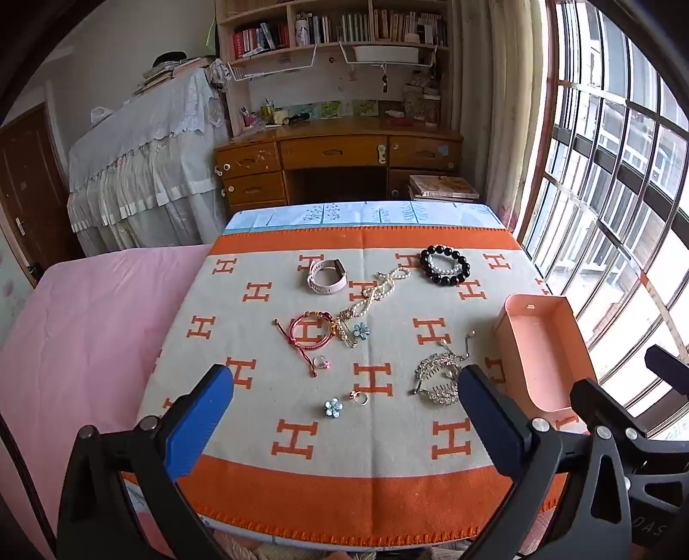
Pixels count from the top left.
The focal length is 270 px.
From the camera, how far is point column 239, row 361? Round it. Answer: 33 centimeters.
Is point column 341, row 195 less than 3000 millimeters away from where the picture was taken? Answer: Yep.
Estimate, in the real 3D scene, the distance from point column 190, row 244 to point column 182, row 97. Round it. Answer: 86 centimeters.
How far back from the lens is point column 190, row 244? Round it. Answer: 134 centimeters.
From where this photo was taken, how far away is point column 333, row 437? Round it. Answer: 26 centimeters.
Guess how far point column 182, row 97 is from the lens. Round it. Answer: 91 centimeters.
